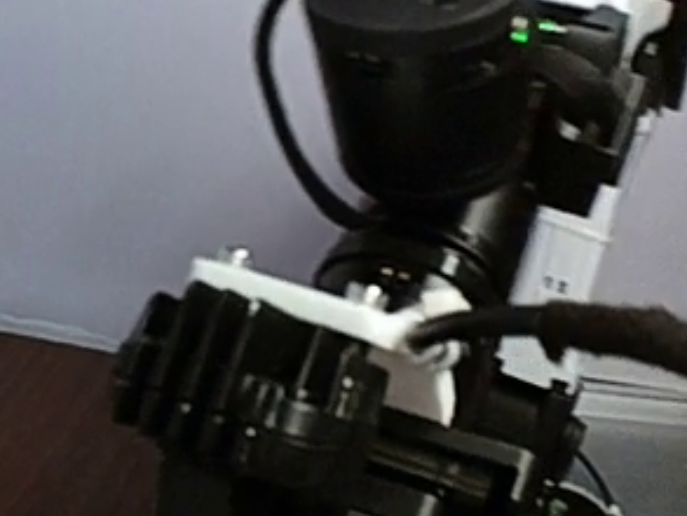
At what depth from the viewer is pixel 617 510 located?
616mm

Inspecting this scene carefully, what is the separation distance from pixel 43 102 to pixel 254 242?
0.815ft

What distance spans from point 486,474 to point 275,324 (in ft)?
0.28

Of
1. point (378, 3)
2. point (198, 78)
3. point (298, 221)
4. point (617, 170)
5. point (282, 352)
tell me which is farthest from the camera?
point (298, 221)

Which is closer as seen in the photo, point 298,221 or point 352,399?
point 352,399

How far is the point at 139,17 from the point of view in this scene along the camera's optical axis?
26.45 inches

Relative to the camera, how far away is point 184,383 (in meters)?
0.11

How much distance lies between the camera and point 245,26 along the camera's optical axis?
2.193 feet

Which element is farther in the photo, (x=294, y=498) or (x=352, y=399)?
(x=294, y=498)

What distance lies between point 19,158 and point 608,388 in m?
0.65

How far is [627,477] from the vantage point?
0.66 m

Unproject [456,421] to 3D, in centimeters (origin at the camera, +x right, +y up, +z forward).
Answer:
(2.9, -4.1, 19.6)

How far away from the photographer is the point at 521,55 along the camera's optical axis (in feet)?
0.60

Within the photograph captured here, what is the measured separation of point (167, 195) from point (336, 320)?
0.64 meters

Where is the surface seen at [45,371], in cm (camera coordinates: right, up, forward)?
(-28.4, -11.1, 71.5)

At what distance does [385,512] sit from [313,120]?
55.2cm

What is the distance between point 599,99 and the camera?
0.26m

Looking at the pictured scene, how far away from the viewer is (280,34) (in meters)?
0.66

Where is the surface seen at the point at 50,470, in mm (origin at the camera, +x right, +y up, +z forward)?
(-236, -176, 598)

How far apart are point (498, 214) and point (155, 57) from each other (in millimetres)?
533

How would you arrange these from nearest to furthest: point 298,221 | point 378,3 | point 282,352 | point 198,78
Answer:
point 282,352 < point 378,3 < point 198,78 < point 298,221

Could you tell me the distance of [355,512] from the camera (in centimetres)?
17.1

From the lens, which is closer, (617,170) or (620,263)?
(617,170)
